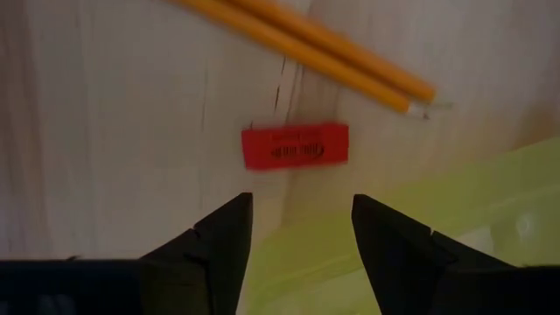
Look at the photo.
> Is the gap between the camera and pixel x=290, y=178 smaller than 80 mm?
No.
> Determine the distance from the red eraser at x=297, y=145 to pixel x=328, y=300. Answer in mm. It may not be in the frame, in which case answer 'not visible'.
It comes to 109 mm.
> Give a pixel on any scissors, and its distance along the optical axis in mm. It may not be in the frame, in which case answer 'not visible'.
not visible
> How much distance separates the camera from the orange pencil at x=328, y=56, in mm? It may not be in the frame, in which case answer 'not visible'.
Approximately 132 mm.
